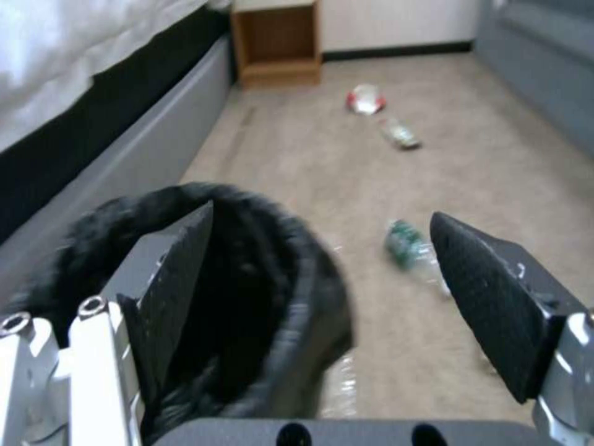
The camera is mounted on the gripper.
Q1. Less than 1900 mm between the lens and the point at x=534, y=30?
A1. Yes

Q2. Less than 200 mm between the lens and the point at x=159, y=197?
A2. No

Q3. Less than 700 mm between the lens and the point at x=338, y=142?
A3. No

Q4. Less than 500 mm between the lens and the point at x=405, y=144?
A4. No

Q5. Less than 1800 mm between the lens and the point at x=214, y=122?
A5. Yes

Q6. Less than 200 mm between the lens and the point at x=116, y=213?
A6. No

